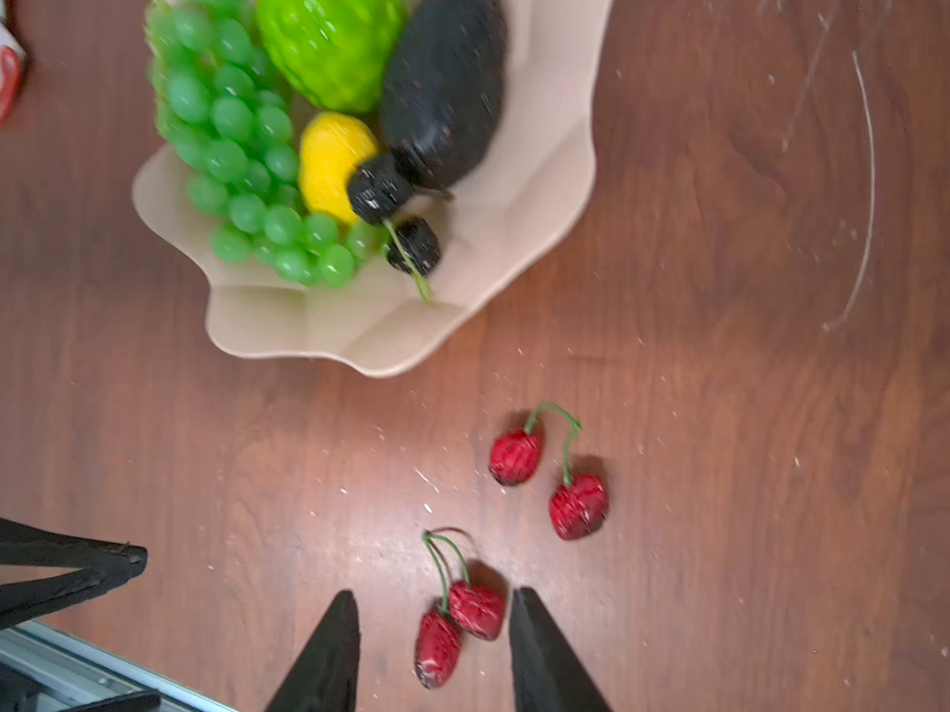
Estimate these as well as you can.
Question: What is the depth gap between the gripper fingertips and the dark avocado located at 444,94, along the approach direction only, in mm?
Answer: About 160 millimeters

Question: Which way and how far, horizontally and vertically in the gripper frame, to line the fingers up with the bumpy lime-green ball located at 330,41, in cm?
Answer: Left by 4.6 centimeters / up by 12.5 centimeters

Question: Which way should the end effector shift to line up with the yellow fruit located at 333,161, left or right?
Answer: Left

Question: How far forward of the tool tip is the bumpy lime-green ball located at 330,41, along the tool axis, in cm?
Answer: About 18.2 centimeters

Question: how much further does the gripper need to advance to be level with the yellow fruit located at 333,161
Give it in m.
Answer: About 0.177 meters

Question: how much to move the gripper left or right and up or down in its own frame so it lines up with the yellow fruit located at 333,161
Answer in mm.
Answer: Left by 49 millimeters / up by 77 millimeters

